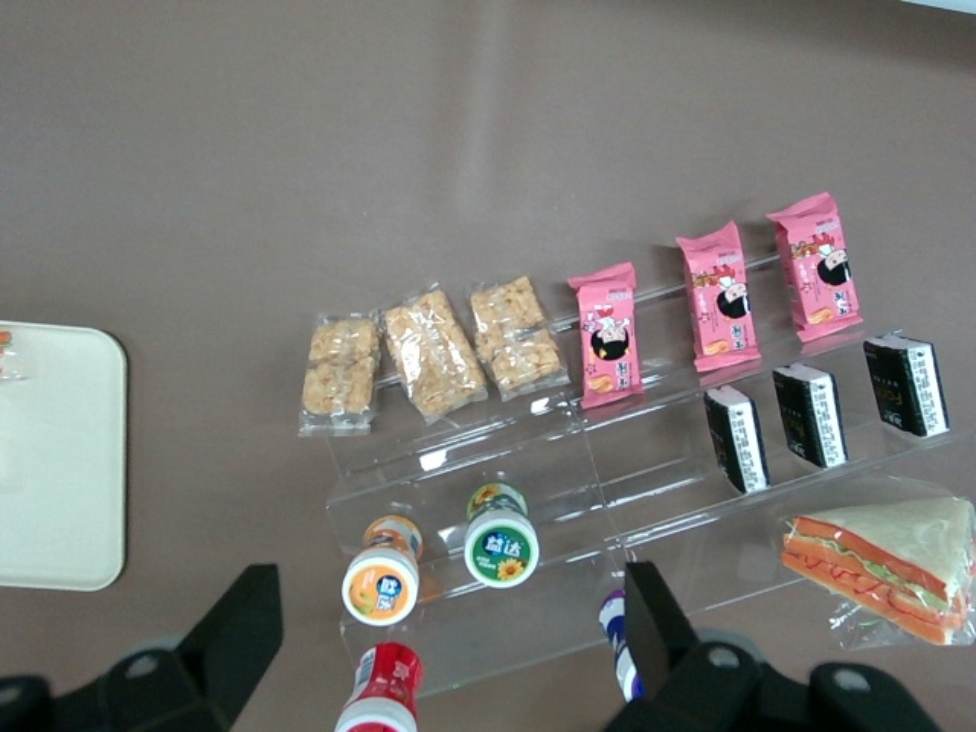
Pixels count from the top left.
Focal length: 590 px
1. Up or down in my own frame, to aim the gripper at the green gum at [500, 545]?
down
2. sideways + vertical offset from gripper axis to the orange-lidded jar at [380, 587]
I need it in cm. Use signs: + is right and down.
[-7.5, 14.2]
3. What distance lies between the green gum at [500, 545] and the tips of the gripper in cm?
28.7
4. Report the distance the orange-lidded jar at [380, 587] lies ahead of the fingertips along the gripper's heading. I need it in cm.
25.7
